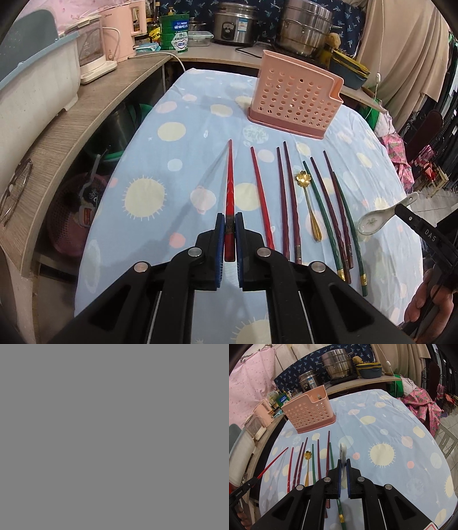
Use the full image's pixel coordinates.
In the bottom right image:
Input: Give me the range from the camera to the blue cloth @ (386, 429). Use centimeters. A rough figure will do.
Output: 24 cm
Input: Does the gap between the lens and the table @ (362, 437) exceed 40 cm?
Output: no
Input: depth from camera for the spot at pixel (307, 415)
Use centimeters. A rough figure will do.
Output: 30 cm
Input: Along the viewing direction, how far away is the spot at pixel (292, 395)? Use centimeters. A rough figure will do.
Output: 93 cm
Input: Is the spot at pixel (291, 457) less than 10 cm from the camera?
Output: no
